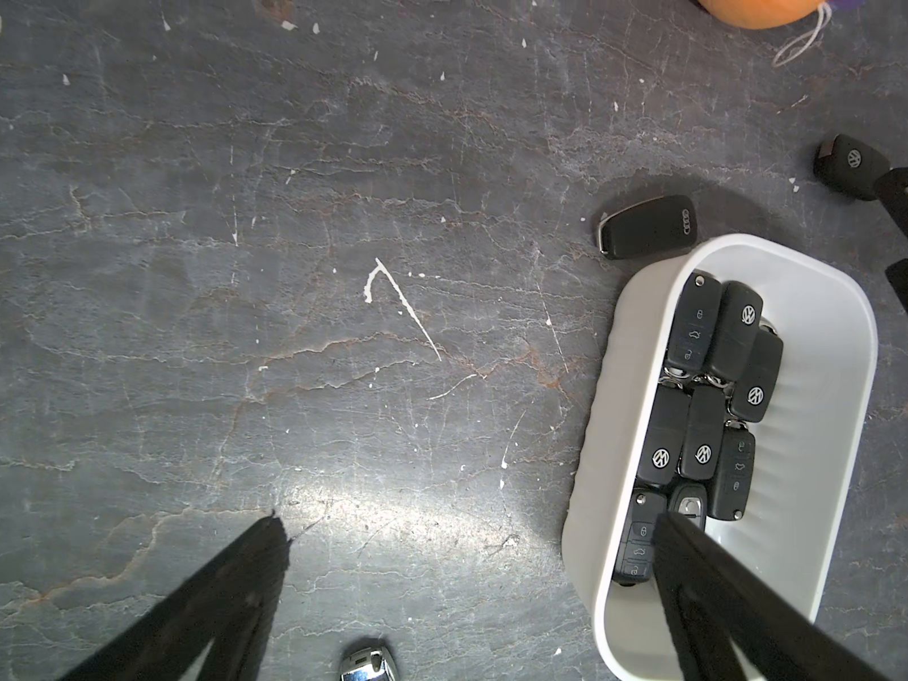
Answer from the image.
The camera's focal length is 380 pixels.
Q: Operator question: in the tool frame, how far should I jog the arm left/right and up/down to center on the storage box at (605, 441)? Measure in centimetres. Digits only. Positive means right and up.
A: (+8.2, -7.4)
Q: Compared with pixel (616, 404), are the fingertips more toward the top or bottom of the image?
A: bottom
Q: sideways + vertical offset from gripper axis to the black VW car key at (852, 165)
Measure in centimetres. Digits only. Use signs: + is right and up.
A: (+29.3, +5.9)
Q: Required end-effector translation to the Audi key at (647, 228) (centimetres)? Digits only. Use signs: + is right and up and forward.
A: (+11.7, +2.9, +18.7)
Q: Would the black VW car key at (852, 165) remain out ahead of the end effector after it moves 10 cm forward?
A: yep
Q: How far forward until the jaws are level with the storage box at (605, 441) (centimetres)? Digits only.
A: 11.4
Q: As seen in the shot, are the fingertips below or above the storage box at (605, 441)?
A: below
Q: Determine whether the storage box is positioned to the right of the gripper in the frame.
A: yep
